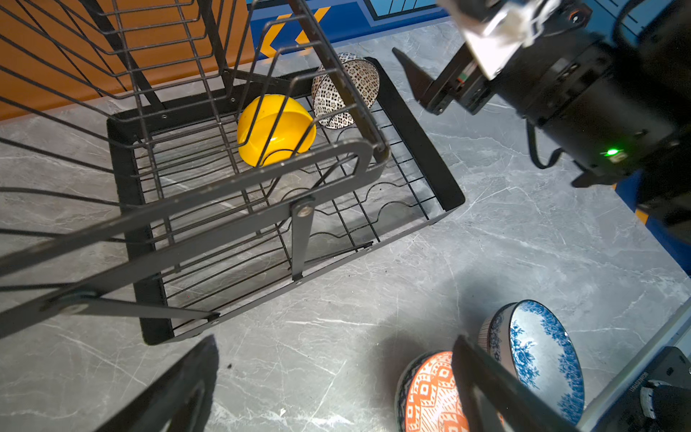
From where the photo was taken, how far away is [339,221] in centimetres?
37.1

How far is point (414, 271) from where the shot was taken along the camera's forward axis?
36.8cm

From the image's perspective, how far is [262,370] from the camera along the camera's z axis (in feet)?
0.974

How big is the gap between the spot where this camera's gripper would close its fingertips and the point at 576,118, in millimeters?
217

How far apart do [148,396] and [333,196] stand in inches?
3.66

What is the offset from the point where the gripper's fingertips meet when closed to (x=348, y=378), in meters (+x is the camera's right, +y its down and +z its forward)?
(0.016, 0.147, 0.213)

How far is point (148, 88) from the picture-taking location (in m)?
0.297

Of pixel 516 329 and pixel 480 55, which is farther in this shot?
pixel 516 329

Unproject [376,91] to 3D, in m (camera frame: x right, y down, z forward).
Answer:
(0.066, -0.185, 0.400)

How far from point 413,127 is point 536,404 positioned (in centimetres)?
37.3

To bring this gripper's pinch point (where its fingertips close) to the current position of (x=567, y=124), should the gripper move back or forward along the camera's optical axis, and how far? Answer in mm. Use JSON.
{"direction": "forward", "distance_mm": 80}

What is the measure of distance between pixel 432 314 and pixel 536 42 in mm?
308

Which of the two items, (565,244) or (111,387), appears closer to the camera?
(111,387)

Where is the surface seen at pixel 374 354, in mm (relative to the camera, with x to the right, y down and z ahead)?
(50, 177, 321)

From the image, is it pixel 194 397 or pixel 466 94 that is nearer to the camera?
pixel 194 397

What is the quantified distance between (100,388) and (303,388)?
0.739 ft

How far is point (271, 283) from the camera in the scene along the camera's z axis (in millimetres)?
328

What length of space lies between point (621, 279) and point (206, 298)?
66.3 centimetres

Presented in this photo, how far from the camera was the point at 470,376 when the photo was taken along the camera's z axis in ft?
0.282

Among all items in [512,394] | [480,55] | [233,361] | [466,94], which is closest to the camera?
[512,394]

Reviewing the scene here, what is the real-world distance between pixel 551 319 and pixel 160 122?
58.1cm

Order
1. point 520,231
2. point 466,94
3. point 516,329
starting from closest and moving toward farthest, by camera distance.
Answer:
1. point 466,94
2. point 516,329
3. point 520,231

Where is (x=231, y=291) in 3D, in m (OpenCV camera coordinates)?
(-0.140, 0.098, 0.319)

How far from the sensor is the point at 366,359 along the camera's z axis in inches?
12.49

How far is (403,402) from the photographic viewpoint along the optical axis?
24.6 centimetres

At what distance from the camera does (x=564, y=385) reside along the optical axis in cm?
28.8

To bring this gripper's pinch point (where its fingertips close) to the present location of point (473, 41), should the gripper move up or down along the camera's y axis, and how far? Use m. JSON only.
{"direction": "up", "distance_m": 0.161}
